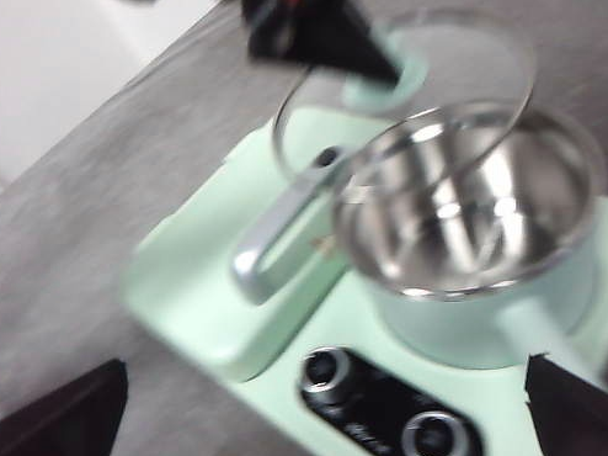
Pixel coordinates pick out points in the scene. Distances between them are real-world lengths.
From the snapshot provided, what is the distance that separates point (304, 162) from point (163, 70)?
544 mm

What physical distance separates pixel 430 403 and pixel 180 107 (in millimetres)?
626

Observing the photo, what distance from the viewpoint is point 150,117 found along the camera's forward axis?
2.752 ft

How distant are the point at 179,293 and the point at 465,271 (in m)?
0.221

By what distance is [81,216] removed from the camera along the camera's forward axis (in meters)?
0.726

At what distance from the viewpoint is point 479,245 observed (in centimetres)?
34.0

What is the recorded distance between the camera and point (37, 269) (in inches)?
26.97

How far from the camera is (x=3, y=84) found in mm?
1473

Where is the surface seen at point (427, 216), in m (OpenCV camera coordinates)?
(0.080, -0.008, 0.358)

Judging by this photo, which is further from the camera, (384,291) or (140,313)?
(140,313)

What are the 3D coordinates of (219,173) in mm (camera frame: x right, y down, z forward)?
(-79, -51, 524)

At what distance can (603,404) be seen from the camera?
0.309 ft

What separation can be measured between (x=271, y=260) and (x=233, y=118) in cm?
40.3

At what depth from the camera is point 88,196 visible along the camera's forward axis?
754 millimetres

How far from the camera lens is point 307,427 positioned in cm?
35.9

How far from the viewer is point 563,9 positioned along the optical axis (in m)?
0.646

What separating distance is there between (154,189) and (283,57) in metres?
0.419

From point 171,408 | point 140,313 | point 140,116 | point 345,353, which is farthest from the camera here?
point 140,116

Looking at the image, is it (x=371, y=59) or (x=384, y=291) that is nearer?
(x=384, y=291)

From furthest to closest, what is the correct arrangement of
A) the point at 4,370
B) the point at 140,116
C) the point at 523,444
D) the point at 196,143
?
1. the point at 140,116
2. the point at 196,143
3. the point at 4,370
4. the point at 523,444

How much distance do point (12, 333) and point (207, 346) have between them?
0.340 metres

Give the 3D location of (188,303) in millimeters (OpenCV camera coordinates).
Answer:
(-87, 58, 423)

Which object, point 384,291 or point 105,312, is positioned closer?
point 384,291
